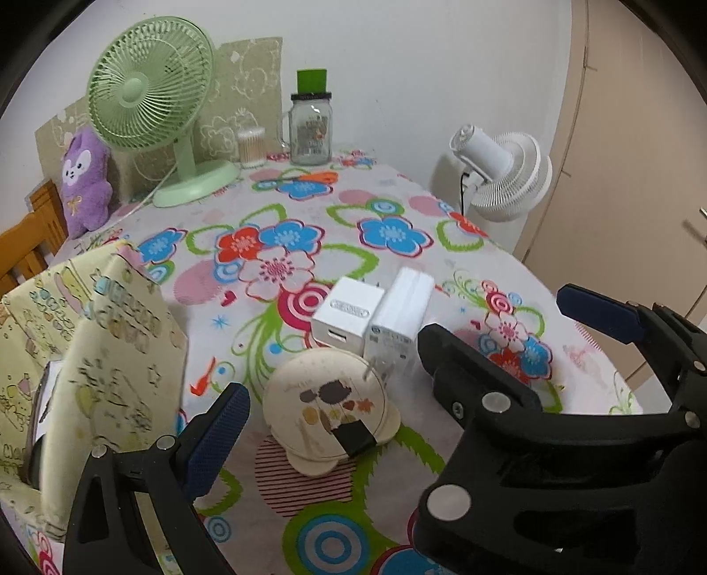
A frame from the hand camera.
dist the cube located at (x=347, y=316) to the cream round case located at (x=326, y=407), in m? Somewhere around 0.058 metres.
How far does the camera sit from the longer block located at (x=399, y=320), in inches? Maybe 5.8 inches.
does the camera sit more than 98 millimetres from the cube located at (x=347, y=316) Yes.
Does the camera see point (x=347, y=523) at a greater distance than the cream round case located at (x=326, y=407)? No.
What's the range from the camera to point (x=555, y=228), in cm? It's roughly 90.6 centimetres from the lens.
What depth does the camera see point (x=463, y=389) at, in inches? Point (x=463, y=389) sits about 2.7 inches away.
